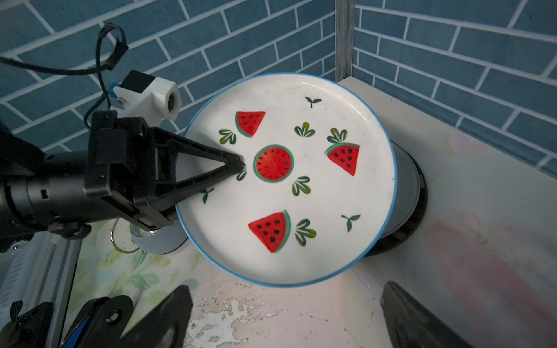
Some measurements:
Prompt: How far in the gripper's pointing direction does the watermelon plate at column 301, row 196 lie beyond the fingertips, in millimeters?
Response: About 98 millimeters along the axis.

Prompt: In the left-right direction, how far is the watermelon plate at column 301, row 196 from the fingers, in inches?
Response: Around 0.8 inches right.

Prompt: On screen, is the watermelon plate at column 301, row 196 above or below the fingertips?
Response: The watermelon plate at column 301, row 196 appears above the fingertips in the camera image.

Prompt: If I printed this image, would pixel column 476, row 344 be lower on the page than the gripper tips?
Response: Yes.

